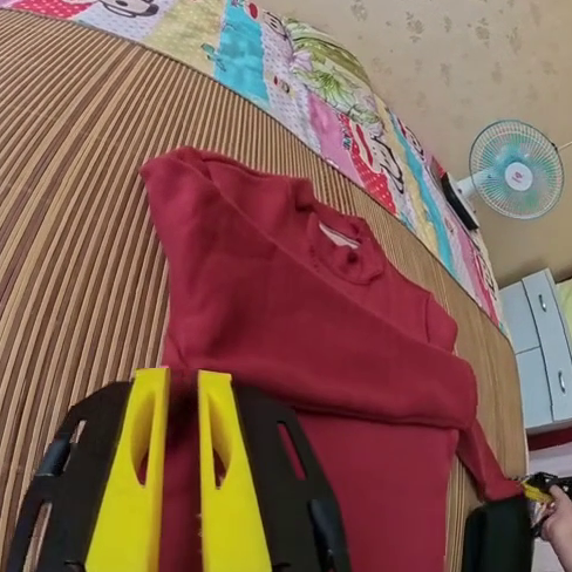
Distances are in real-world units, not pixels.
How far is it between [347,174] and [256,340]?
22.34 inches

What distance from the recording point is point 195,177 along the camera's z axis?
30.9 centimetres

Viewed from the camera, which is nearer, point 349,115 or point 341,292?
point 341,292

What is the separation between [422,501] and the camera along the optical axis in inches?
15.68

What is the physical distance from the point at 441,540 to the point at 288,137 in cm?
73.5

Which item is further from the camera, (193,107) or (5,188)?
(193,107)

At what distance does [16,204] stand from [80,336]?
0.13m

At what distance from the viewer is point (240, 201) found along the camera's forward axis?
15.36 inches

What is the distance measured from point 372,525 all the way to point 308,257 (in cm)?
34.5

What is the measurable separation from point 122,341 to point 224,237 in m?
0.13

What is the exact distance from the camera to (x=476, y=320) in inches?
40.25

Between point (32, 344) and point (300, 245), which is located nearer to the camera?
point (32, 344)

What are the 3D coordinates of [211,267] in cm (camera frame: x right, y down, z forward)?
(-6.3, -1.7, 28.5)

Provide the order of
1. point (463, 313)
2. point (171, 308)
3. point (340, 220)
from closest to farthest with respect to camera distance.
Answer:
point (171, 308) → point (340, 220) → point (463, 313)

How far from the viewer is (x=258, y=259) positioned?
0.33 metres

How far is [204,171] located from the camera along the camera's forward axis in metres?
0.36

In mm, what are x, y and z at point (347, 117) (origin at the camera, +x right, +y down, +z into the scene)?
(208, -516, 990)

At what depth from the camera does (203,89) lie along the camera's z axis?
0.51 m

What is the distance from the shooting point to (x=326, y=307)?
37.1 cm

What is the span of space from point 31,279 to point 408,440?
47.8cm

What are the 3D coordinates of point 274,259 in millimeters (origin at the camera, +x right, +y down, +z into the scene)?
(-11, -27, 341)

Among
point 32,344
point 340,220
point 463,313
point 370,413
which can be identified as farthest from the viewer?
point 463,313

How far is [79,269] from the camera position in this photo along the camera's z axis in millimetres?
232
